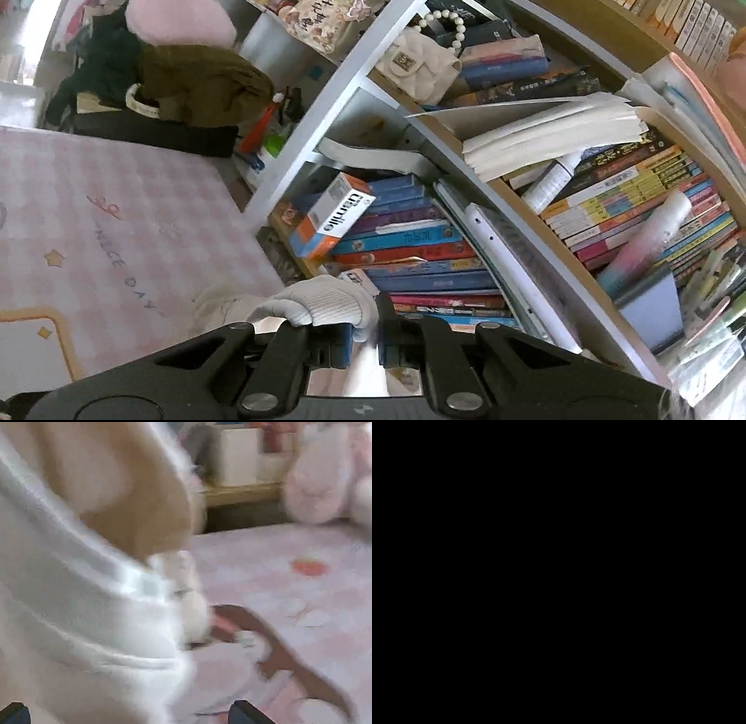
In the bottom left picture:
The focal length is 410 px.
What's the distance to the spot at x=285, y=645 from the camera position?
About 29.5 centimetres
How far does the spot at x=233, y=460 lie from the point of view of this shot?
About 49.2 centimetres
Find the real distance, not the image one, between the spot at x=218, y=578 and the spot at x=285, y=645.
About 11.0 centimetres
